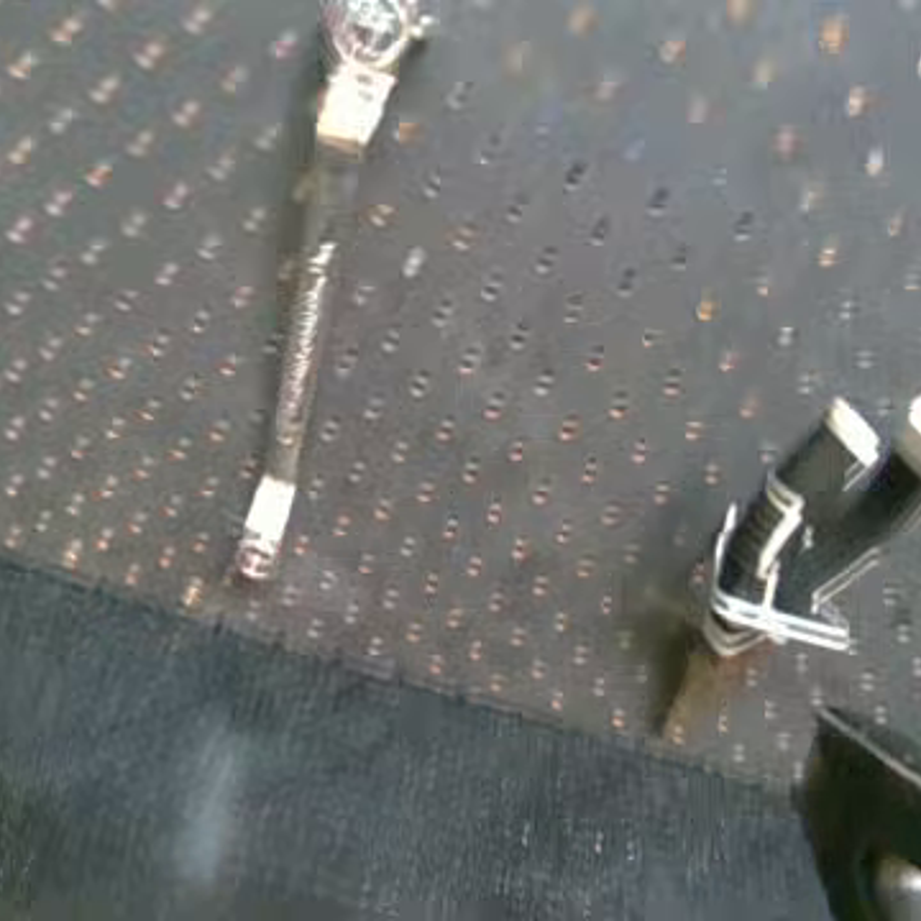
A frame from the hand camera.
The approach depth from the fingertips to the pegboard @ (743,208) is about 7.1 inches.
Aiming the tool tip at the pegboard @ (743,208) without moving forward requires 3.6 inches right and 1.3 inches up.
